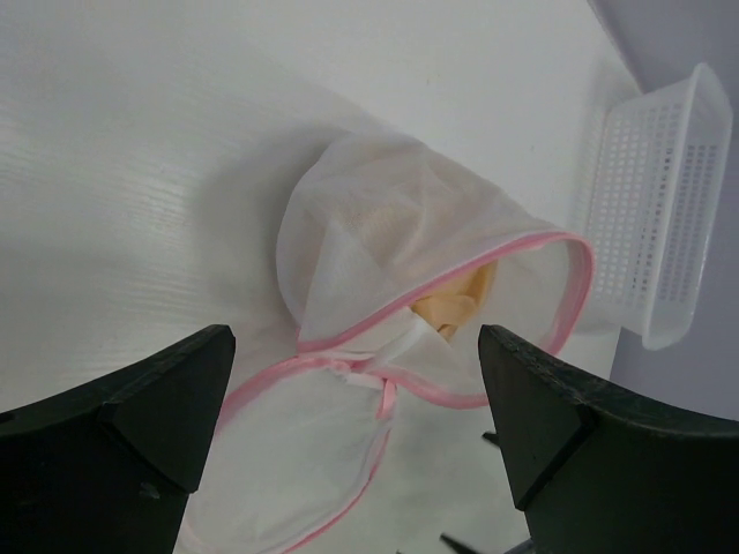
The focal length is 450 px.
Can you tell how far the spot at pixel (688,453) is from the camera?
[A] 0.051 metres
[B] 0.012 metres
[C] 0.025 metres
A

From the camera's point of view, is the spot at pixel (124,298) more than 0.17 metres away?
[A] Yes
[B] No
A

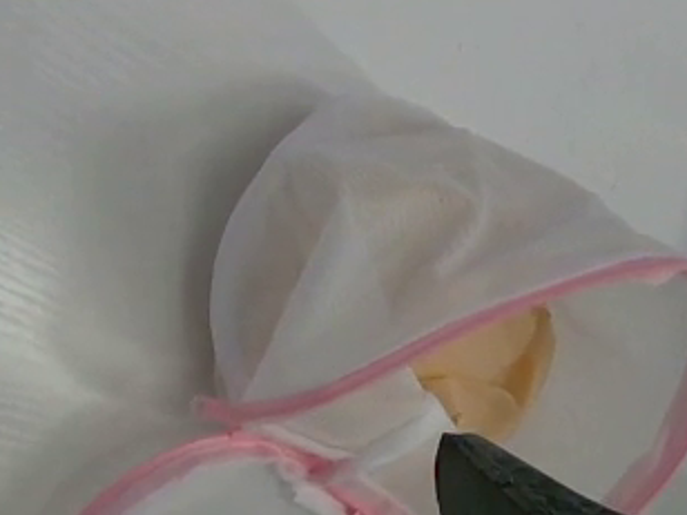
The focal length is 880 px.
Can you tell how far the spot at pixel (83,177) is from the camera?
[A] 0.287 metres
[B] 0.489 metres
A

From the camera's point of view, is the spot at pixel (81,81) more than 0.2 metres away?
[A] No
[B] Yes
B

